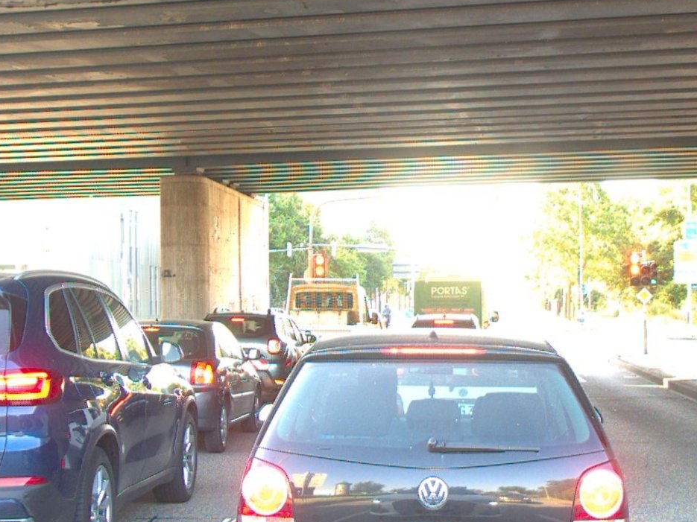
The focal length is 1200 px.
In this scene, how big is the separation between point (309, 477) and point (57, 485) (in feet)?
8.13

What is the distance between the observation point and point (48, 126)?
936 inches

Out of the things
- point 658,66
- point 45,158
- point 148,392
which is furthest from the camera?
point 45,158

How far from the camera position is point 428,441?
14.5ft

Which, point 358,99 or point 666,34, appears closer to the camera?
point 666,34

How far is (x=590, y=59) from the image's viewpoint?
17812mm

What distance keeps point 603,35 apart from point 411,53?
2825mm

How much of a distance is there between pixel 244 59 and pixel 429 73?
2.86 m

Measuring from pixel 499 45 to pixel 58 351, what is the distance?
37.7ft

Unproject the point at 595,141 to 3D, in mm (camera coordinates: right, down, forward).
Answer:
(5912, -2714, 28659)

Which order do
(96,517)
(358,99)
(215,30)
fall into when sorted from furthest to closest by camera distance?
(358,99) > (215,30) > (96,517)

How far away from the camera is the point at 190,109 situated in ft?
72.0

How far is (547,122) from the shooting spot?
24178mm

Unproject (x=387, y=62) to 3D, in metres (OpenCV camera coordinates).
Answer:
(0.58, -2.78, 17.88)

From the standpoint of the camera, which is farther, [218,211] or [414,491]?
[218,211]

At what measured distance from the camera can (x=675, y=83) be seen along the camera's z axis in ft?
64.8

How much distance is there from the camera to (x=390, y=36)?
16.4 meters

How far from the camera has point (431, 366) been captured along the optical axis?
15.2 feet

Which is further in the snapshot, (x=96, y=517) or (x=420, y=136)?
(x=420, y=136)

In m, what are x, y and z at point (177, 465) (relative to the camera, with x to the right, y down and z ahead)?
(-1.35, 1.54, 9.51)

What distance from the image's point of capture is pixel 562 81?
19569mm

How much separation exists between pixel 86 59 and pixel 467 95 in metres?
6.57

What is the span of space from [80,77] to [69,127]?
5.29 m
